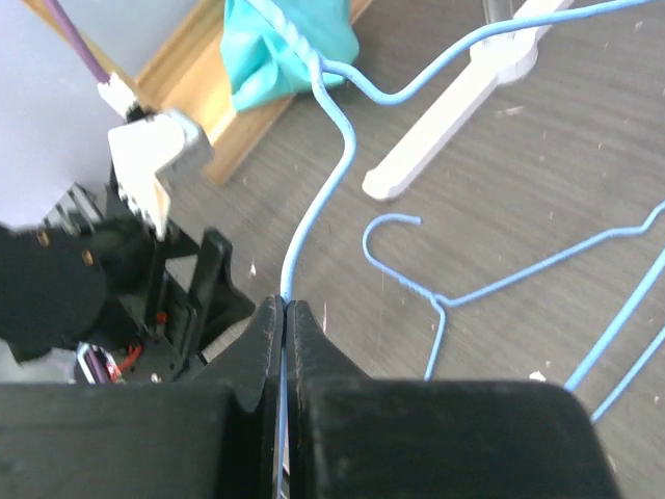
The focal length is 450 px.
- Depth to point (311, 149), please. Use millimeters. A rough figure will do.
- It's roughly 509 mm from the lens.
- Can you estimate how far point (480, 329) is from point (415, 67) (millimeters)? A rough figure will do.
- About 293 mm apart.
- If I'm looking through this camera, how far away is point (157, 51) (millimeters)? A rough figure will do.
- Looks like 650 mm.
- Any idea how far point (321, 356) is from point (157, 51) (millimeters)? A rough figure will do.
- Around 692 mm, point to point.
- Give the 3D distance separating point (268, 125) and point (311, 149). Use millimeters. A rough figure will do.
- ~77 mm
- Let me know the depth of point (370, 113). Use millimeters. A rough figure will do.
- Roughly 496 mm from the viewpoint.
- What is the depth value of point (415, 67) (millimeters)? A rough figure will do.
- It's about 496 mm away.
